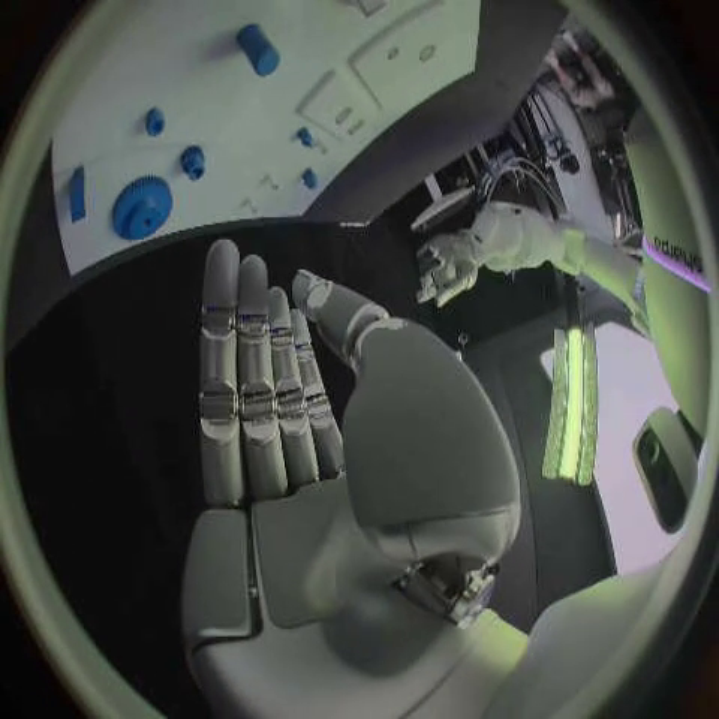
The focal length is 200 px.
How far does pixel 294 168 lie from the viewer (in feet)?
0.753

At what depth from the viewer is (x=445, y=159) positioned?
0.457m

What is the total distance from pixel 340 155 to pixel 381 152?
101mm

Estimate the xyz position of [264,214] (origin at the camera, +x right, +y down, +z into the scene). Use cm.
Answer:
(-15.3, -19.6, 28.8)

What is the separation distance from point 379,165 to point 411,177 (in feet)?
0.707

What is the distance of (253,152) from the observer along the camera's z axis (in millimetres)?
160

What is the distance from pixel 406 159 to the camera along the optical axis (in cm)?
37.5

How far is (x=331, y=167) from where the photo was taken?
0.277m

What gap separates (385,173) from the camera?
0.400 m

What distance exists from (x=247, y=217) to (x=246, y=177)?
85 mm

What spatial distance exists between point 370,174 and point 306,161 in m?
0.203

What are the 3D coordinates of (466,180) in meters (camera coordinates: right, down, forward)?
(0.832, -1.069, 1.135)

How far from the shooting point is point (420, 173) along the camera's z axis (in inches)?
19.30

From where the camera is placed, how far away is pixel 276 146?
0.566ft

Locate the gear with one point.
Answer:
(143, 207)
